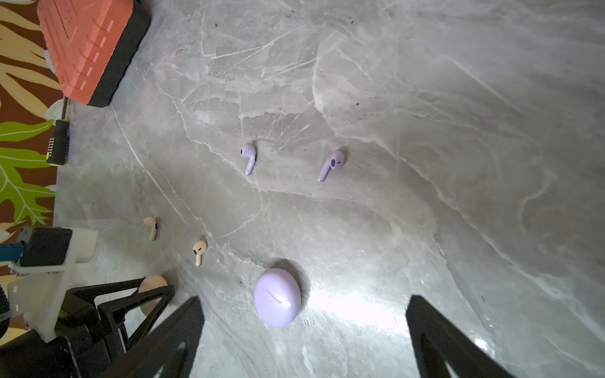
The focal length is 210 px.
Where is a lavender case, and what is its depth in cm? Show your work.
Location: (277, 295)
Opposite edges: (253, 299), (301, 296)
Apparent size = √((301 − 253)² + (299 − 296)²) = 48 px
Actual size ≈ 4.8 cm
Distance from the camera = focal length × actual size ÷ apparent size = 210 × 4.8 ÷ 48 = 21.0 cm
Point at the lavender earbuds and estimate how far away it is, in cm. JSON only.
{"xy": [250, 153], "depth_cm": 23.5}
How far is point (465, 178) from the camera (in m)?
0.157
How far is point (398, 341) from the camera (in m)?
0.171
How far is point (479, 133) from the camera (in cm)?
15.4
